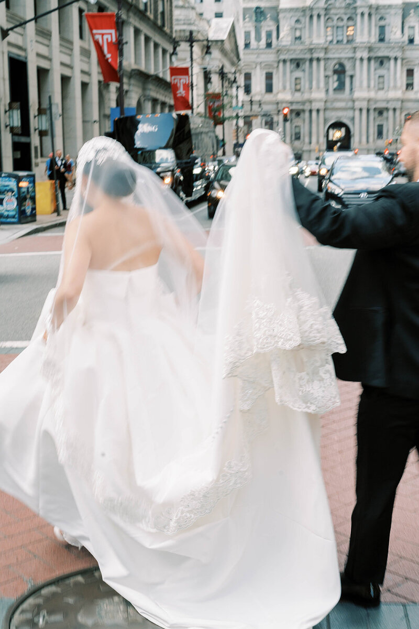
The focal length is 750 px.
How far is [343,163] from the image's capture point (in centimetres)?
2292

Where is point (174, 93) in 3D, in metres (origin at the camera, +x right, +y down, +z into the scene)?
(-1.78, -11.14, 37.94)

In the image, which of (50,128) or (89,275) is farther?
(50,128)

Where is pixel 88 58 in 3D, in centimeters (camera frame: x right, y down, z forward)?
(-622, -1312, 3862)

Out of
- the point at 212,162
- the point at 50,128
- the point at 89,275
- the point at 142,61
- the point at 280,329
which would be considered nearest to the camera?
the point at 280,329

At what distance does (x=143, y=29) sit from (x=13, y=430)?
166ft

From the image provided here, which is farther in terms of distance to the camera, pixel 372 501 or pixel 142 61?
pixel 142 61

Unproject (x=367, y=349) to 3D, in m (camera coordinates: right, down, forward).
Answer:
(0.59, 0.13, 2.80)

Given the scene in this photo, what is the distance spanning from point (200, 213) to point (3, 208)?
18.8 feet

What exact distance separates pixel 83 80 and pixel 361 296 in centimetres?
3786

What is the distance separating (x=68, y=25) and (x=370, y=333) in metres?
36.4

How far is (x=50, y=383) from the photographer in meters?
3.11

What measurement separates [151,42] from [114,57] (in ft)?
91.3

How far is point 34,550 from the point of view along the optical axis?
3.54 metres

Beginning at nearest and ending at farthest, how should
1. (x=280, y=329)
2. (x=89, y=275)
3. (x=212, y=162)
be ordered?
(x=280, y=329), (x=89, y=275), (x=212, y=162)

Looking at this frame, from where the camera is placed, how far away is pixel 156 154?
24.2 m

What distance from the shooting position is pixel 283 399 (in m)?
2.75

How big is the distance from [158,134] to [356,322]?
23228 mm

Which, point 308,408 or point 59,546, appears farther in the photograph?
point 59,546

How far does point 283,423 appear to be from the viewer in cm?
292

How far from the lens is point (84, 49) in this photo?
38031 millimetres

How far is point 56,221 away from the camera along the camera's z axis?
21.5m

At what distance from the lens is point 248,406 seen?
2.76m
